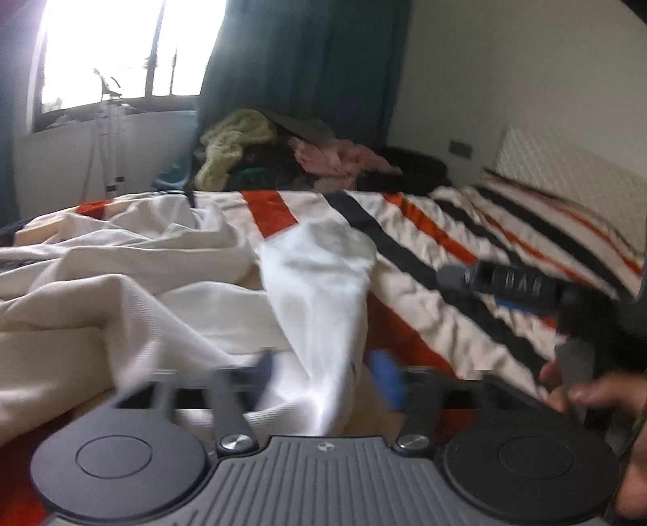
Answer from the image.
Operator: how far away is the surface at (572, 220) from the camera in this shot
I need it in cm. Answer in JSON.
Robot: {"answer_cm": 85.8}
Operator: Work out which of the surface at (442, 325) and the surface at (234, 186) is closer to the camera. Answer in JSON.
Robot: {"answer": "surface at (442, 325)"}
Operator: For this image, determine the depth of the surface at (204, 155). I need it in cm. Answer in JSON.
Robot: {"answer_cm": 136.4}
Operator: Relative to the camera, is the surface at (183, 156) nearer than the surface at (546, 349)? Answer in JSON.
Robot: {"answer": false}
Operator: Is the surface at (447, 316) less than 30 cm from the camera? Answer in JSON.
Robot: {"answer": false}
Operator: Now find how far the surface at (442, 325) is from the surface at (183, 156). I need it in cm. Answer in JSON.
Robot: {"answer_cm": 162.1}
